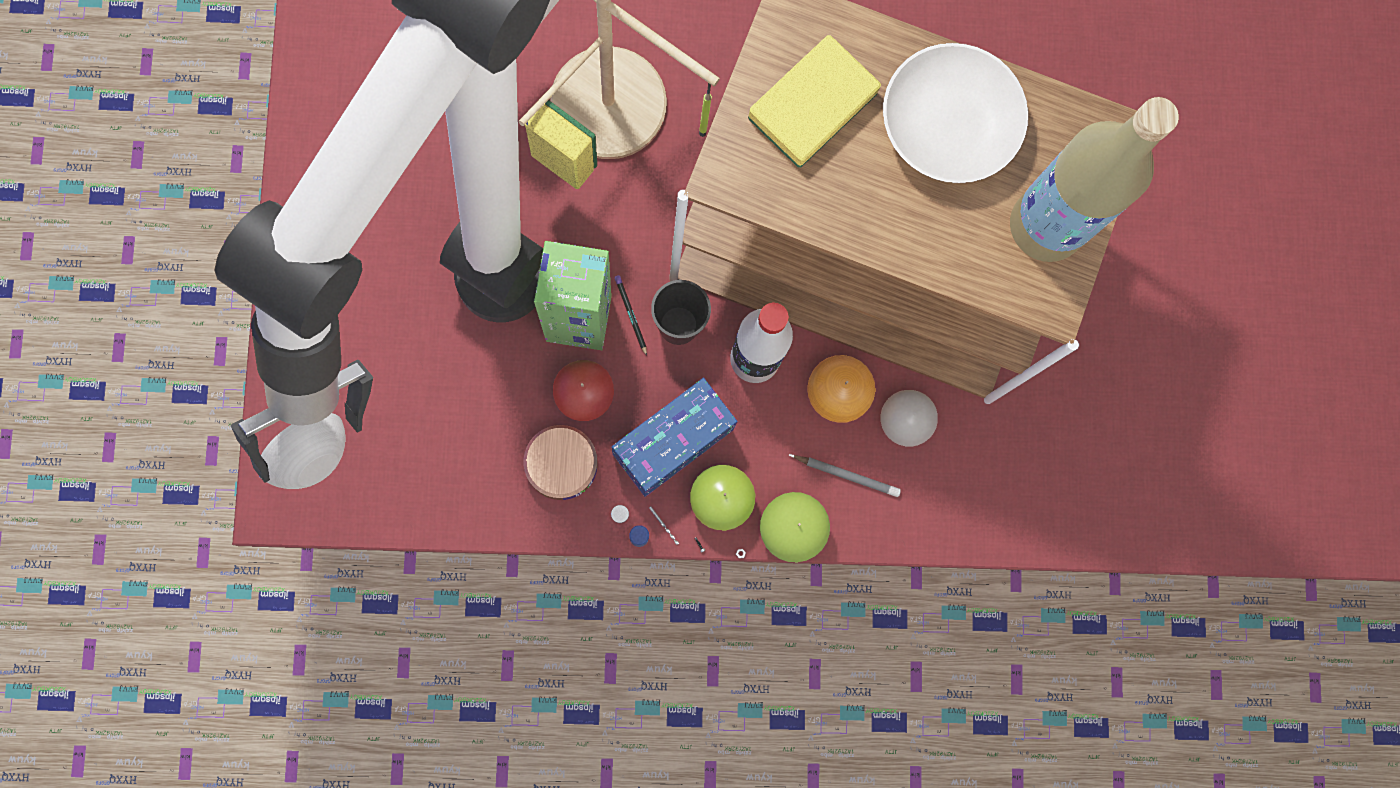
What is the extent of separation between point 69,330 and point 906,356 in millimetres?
1506

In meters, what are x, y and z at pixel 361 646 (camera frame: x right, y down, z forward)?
(-0.562, 0.419, 2.363)

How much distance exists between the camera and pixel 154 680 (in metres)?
2.338

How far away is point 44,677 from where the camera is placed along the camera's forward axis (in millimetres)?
2331

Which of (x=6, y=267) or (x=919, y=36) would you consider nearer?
(x=919, y=36)

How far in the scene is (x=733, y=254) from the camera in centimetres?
155.0

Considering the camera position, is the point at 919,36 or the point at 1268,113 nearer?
the point at 919,36

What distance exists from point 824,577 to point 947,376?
0.789 meters

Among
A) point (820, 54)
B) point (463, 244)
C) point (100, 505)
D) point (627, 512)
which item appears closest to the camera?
point (820, 54)

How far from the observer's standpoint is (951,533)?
66.32 inches

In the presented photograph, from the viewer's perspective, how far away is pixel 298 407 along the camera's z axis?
1.300m

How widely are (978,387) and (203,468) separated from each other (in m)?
1.367

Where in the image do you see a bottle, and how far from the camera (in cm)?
(1090, 182), 119.8 cm

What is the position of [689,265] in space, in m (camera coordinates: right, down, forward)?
(-0.013, -0.155, 1.714)

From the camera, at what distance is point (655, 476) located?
5.257 ft

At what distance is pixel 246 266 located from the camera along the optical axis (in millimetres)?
1158

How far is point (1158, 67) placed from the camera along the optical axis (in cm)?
179.3

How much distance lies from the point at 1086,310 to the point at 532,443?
0.690 m

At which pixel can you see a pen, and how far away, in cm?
(631, 313), 170.2 cm
